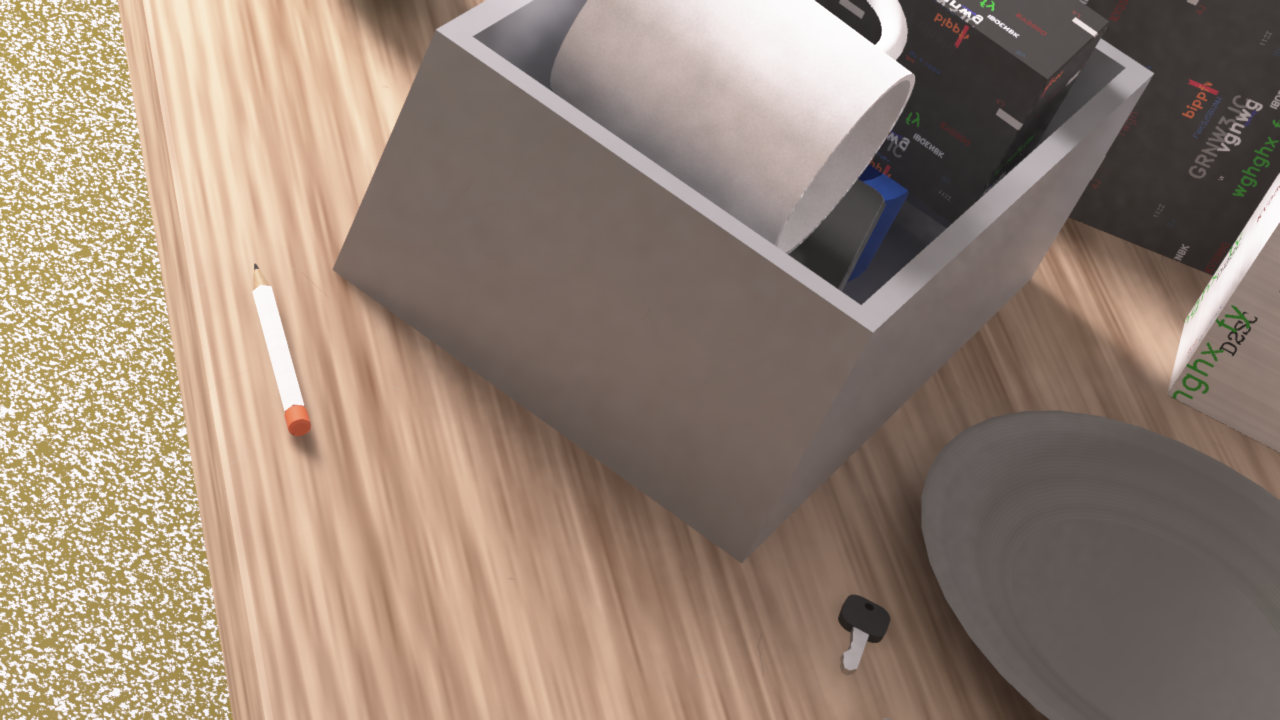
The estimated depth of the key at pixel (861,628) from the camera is 4 ft.
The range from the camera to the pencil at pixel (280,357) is 4 ft.
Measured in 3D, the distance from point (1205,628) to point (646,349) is 1 ft.
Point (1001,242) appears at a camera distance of 4 ft.
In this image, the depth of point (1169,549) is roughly 4 ft.
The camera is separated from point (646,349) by 4 ft.
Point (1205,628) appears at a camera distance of 4 ft.
